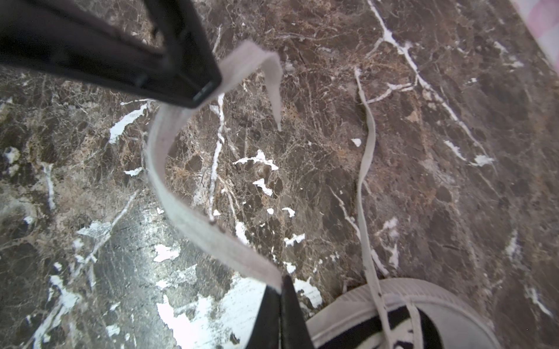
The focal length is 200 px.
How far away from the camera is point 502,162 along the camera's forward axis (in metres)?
0.219

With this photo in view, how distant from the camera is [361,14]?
0.833 feet

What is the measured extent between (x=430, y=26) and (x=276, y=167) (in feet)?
0.885

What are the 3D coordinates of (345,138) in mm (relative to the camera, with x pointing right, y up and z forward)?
(71, 37, 214)

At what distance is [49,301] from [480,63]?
0.510 m

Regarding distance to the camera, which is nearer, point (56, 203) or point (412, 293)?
point (412, 293)

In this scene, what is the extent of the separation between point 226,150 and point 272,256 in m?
0.108

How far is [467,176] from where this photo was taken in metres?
0.213

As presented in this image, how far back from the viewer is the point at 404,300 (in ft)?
0.492

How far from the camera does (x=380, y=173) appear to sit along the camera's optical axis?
0.680 ft

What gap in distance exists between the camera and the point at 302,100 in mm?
221

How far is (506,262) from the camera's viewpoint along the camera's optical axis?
195 mm

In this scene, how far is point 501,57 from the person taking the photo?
253 millimetres

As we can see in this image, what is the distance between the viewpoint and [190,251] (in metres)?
0.180

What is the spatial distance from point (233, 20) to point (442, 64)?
0.860 feet

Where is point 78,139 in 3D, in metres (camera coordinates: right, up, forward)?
(-0.201, 0.033, 0.196)

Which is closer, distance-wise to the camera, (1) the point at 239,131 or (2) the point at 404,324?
(2) the point at 404,324

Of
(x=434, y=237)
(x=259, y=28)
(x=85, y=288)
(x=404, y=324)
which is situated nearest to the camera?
(x=404, y=324)

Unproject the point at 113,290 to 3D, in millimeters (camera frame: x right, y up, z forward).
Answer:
(-144, -94, 169)

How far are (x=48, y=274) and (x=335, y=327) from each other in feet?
0.797

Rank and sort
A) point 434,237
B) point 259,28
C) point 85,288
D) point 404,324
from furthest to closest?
point 259,28
point 434,237
point 85,288
point 404,324

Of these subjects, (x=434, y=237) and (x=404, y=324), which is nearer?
(x=404, y=324)

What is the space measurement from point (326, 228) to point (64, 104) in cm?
29.3
